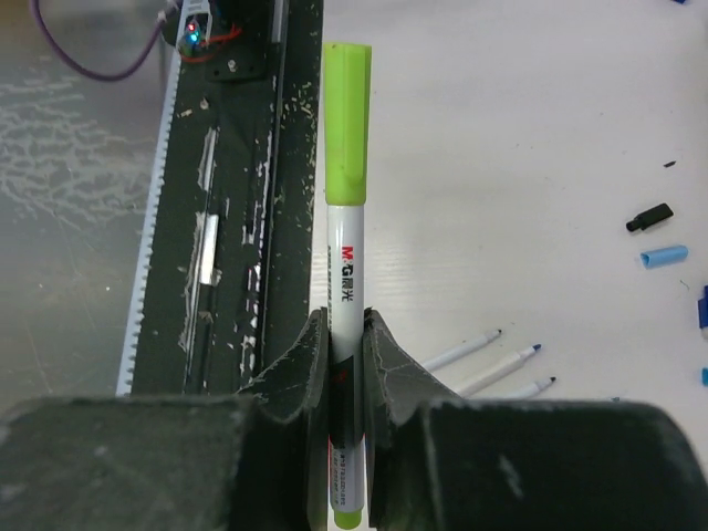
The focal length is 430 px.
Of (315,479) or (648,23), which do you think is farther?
(648,23)

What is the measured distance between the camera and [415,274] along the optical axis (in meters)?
0.37

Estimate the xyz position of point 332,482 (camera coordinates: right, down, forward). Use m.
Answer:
(-0.006, 0.062, 0.123)

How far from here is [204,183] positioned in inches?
16.94

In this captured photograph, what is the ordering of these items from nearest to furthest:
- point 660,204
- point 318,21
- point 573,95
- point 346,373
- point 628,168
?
point 346,373 < point 660,204 < point 628,168 < point 573,95 < point 318,21

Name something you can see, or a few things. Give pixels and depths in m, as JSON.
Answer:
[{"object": "pen", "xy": [346, 277], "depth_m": 0.115}]

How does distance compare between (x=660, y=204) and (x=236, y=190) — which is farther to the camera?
(x=236, y=190)

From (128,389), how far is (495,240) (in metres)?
0.35

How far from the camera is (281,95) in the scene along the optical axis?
0.47 m

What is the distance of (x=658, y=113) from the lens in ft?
1.25

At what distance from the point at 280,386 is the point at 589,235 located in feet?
1.16

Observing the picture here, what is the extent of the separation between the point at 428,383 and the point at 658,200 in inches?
14.76

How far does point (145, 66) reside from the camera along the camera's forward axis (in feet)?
1.62

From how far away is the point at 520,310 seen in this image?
1.153 feet

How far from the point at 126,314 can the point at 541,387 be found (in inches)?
14.46

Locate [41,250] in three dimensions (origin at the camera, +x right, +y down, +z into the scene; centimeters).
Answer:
(-32.0, -1.7, 43.8)

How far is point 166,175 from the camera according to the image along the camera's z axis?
0.44 metres

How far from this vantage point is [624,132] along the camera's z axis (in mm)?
382
